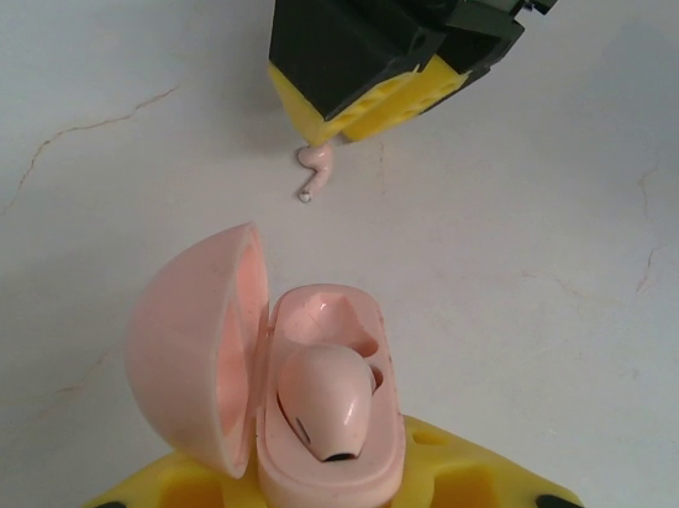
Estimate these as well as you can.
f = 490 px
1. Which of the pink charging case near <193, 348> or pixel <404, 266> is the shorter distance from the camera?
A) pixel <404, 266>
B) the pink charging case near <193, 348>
B)
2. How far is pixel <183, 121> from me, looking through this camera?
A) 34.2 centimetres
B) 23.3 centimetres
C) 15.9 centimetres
B)
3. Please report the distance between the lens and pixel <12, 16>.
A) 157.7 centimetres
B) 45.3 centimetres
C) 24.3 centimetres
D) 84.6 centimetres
C)
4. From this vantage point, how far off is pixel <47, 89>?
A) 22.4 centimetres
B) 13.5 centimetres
A)
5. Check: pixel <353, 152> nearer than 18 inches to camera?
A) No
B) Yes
B)
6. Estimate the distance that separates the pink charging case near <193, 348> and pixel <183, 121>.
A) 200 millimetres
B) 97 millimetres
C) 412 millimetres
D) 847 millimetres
A)
